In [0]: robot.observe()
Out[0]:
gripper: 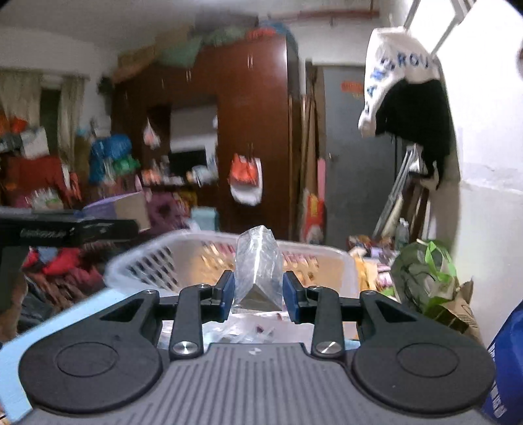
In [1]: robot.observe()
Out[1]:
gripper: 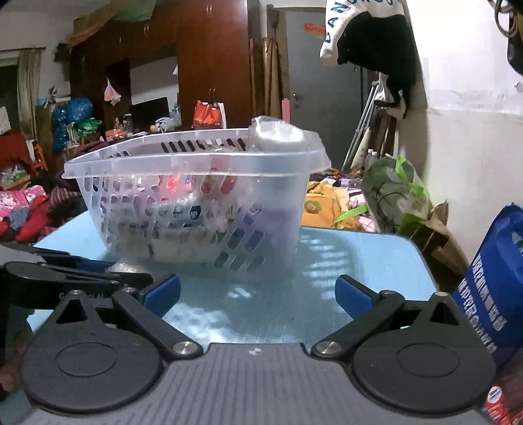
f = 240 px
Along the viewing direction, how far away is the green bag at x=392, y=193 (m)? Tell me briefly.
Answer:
Depth: 0.83 m.
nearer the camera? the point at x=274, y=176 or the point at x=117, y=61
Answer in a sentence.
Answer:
The point at x=274, y=176 is nearer the lens.
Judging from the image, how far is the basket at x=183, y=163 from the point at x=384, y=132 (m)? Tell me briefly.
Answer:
Looks like 1.49 m.
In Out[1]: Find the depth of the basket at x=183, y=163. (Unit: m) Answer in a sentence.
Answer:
That's 0.17 m.
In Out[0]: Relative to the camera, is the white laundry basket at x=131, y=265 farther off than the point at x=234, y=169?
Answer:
Nope.
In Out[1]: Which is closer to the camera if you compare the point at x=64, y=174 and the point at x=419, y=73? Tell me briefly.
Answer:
Should be the point at x=64, y=174.
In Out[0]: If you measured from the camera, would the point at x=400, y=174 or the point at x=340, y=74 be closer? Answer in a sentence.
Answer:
That would be the point at x=400, y=174.
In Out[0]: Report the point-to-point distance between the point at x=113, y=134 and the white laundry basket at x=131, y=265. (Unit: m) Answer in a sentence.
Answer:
I'd say 3.68 m.
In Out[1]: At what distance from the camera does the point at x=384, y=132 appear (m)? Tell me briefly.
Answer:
Roughly 1.31 m.
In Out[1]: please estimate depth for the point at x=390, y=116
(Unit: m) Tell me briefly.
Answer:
Somewhere near 1.18 m.
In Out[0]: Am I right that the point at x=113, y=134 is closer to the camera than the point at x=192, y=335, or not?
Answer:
Nope.
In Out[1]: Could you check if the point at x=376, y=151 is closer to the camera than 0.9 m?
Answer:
Nope.
